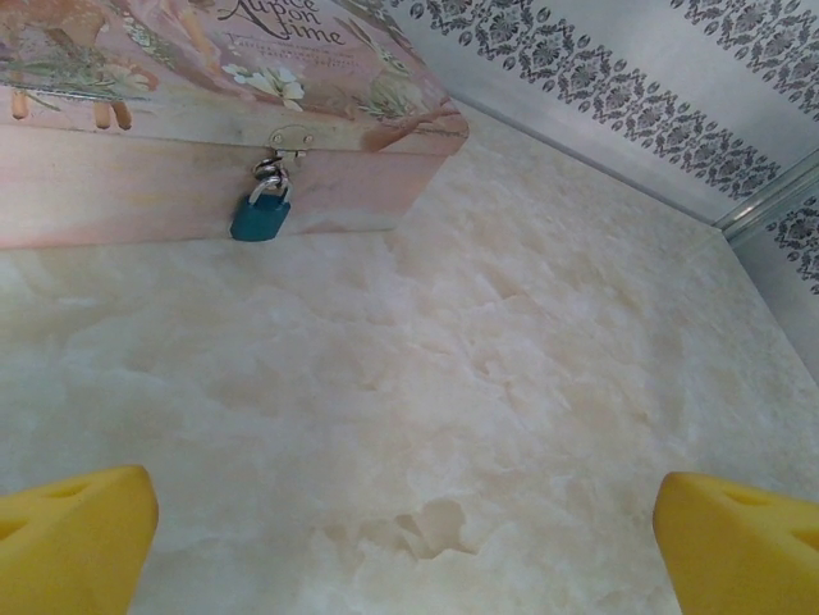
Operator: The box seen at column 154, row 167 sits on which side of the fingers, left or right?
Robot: left
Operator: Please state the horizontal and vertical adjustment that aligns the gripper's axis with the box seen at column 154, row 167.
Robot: left: 10.4cm, up: 3.5cm
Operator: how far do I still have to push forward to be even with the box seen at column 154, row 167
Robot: 14.3cm
